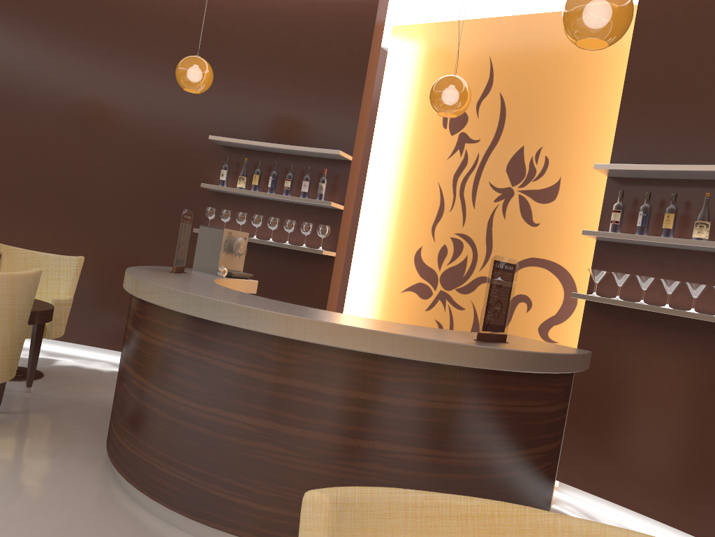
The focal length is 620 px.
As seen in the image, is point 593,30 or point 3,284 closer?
point 593,30

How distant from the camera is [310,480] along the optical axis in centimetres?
268

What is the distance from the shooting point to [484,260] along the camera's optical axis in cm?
557

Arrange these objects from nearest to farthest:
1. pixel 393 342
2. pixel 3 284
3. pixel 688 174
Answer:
1. pixel 393 342
2. pixel 3 284
3. pixel 688 174

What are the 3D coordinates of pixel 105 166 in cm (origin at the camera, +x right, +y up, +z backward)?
(-247, 99, -605)

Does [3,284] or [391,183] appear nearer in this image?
[3,284]

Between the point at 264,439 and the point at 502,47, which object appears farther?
the point at 502,47

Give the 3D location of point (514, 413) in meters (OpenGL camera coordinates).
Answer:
(0.74, -0.68, -2.92)

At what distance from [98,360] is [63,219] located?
4.65 feet

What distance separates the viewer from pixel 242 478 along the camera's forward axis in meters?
2.74

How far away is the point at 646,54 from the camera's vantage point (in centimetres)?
421

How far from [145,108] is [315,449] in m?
4.50

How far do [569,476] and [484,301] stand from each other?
2042mm

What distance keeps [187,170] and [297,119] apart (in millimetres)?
1196

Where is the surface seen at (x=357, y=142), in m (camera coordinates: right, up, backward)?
(0.00, 1.13, -5.57)

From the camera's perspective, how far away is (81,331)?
607cm

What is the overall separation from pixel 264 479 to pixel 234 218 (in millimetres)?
3562

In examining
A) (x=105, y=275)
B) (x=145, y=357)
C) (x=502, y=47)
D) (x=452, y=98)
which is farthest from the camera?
(x=105, y=275)

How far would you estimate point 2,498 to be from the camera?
2.90 metres

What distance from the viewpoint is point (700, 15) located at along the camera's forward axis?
3996 mm

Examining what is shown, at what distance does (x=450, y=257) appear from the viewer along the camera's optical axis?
5762 millimetres

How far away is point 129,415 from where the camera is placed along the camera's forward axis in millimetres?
3185

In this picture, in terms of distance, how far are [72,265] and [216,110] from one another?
196 cm
